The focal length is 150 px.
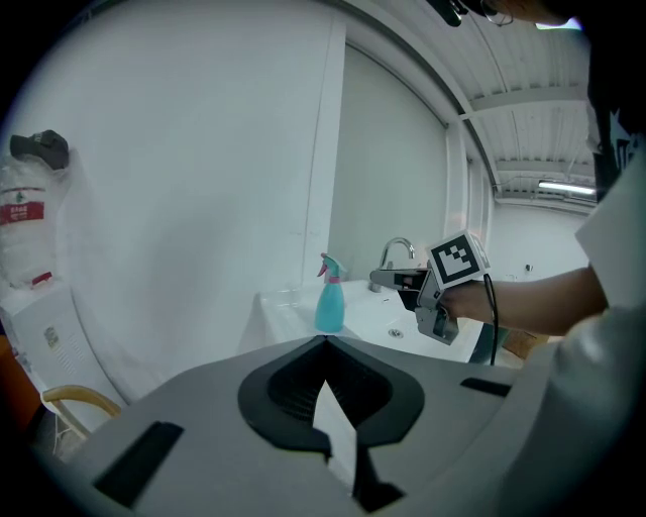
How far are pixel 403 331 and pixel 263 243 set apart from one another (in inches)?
26.98

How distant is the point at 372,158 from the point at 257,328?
3.493ft

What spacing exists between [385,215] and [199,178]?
958 millimetres

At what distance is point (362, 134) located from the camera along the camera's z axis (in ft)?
2.424

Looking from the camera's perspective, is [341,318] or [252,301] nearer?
[341,318]

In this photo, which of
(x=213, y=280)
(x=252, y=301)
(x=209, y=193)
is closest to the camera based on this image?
(x=209, y=193)

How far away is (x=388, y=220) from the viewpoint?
947 millimetres

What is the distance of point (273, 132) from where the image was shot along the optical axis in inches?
16.38

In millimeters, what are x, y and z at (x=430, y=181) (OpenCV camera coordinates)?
(1011, -731, 1187)

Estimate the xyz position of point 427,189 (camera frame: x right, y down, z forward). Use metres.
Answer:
(0.942, -0.628, 1.166)

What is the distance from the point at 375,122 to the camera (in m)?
0.769

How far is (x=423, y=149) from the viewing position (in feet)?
3.523

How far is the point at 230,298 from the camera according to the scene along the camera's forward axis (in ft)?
1.486

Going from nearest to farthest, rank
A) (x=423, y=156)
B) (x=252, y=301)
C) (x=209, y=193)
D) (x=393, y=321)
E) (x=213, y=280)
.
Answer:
1. (x=209, y=193)
2. (x=213, y=280)
3. (x=252, y=301)
4. (x=393, y=321)
5. (x=423, y=156)

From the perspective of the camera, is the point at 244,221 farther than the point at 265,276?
No

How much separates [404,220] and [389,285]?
98.1cm

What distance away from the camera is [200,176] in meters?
0.347

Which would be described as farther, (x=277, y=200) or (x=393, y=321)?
(x=393, y=321)

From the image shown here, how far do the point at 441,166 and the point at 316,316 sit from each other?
1995 millimetres

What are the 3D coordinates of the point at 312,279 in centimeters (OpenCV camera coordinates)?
(-4.6, 8.2, 58.3)

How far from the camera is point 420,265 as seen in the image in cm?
128.1

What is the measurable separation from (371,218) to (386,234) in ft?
0.568

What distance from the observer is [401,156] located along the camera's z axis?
3.043 ft
